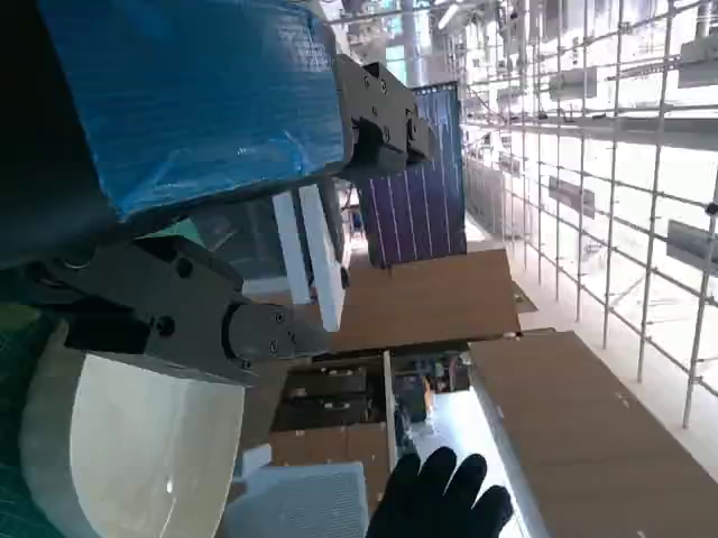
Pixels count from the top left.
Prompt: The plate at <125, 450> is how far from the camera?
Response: ~33.8 cm.

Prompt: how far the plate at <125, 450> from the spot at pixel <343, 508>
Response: ~84.0 cm.

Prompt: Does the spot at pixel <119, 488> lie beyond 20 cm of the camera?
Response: Yes.

